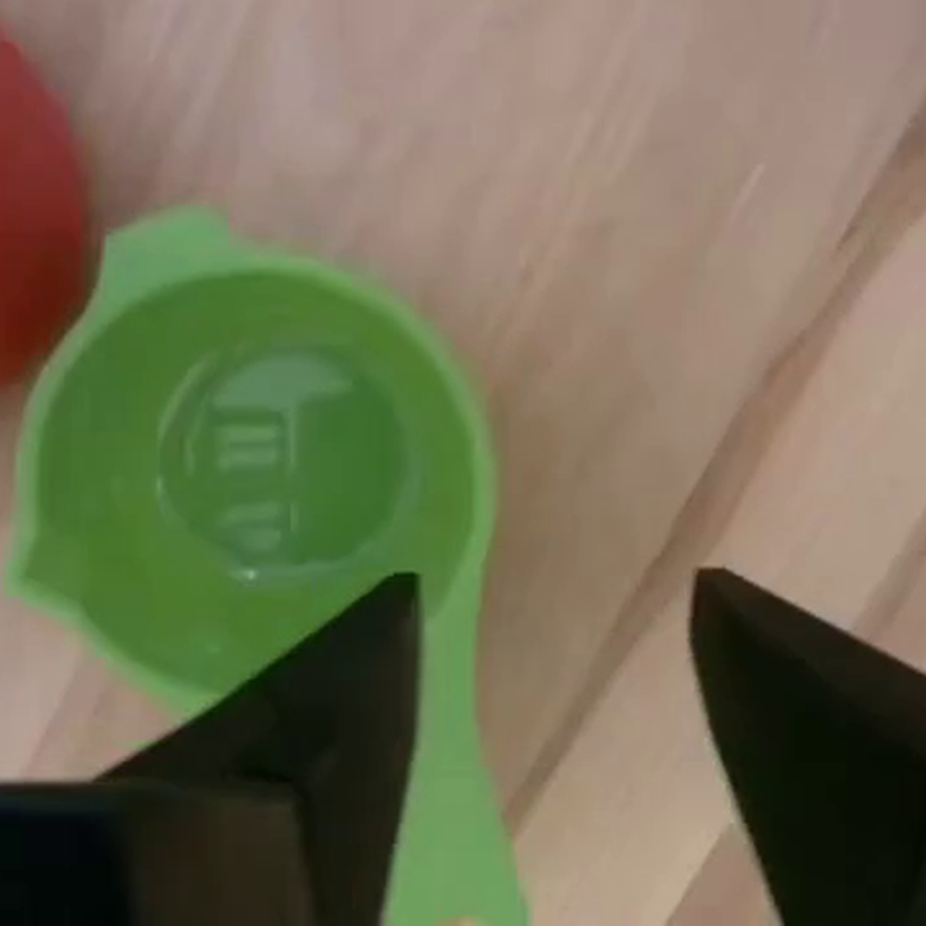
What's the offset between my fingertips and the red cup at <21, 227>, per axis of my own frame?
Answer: left by 7.7 centimetres, up by 4.8 centimetres, forward by 2.8 centimetres
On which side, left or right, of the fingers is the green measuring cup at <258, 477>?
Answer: left
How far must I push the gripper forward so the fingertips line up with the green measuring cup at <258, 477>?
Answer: 5.4 centimetres
